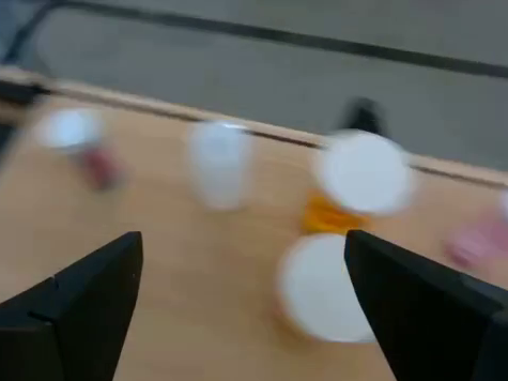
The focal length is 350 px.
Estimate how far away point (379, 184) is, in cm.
16.4
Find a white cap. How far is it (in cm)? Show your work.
Pixel: (324, 310)
Endpoints: (304, 237), (334, 340)
Apparent size = sqrt((334 - 304)**2 + (340 - 237)**2) = 107 px
Physical size ~ 4.3 cm
Depth = focal length * physical size / apparent size = 350 * 4.3 / 107 = 14.1 cm
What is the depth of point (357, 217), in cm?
17.1
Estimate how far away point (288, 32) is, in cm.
153.5
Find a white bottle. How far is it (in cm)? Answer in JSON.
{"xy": [219, 143], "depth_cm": 18.5}
